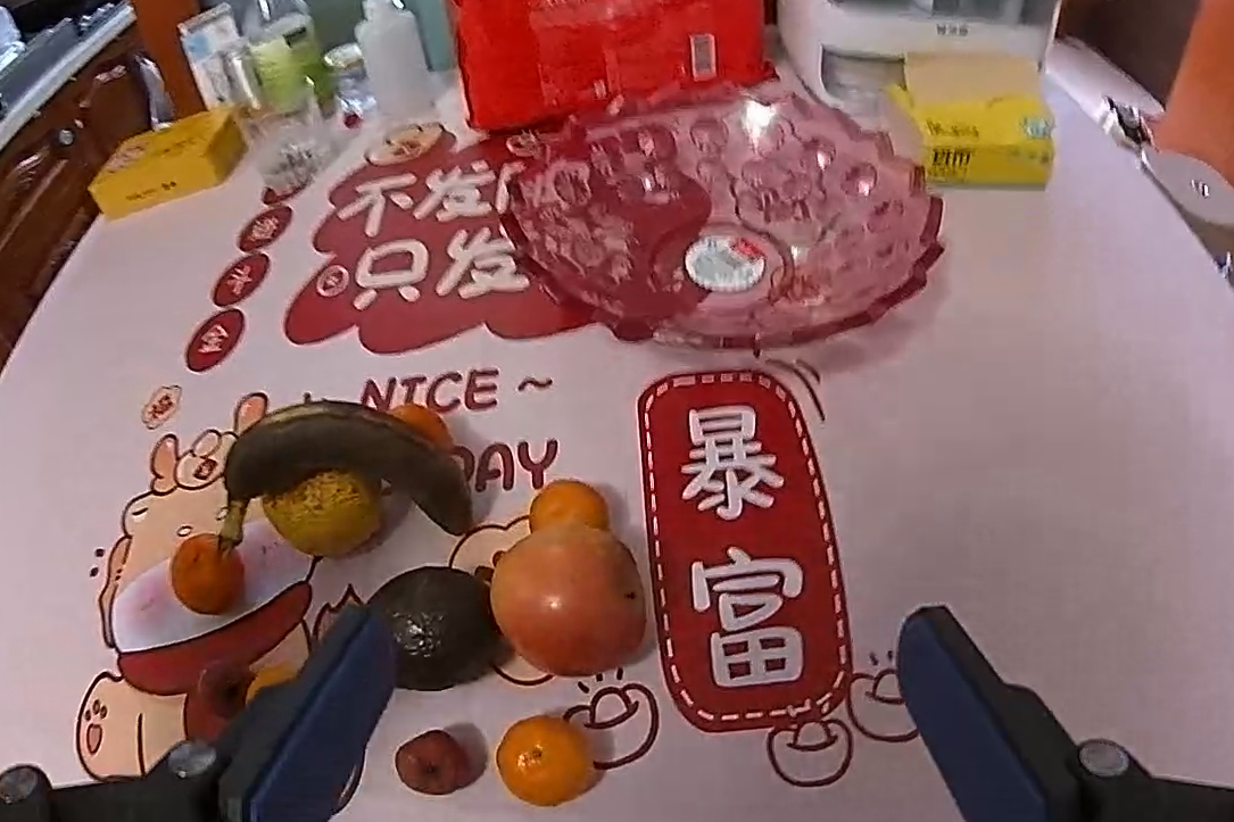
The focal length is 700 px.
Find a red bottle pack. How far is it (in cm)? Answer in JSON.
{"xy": [612, 2], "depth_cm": 50.3}
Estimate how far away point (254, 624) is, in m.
0.321
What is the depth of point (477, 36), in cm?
50.0
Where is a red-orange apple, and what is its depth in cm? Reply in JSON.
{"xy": [568, 597], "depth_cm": 26.9}
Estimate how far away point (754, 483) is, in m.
0.361
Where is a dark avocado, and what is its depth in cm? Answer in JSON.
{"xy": [429, 625], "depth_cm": 27.6}
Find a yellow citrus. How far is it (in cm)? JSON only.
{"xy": [326, 511], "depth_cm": 30.9}
